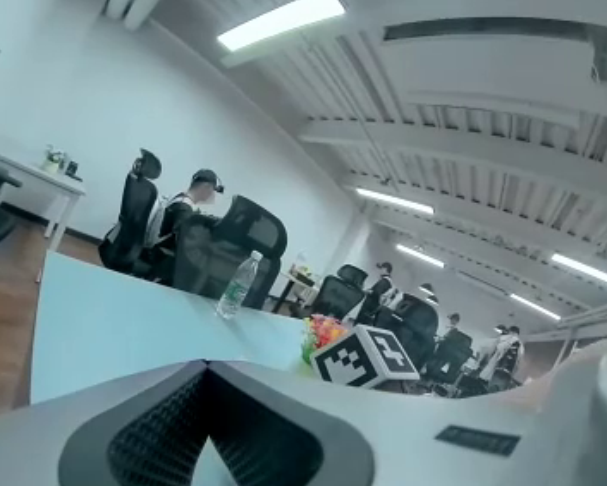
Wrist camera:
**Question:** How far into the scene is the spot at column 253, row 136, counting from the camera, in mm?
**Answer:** 3477 mm

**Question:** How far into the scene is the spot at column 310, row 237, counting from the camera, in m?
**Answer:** 4.975 m

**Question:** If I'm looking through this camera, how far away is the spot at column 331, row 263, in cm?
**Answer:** 564.9 cm

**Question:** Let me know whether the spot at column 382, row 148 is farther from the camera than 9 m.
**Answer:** no

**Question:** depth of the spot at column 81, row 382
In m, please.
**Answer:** 0.232 m

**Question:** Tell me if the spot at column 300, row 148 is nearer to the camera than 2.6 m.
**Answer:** no

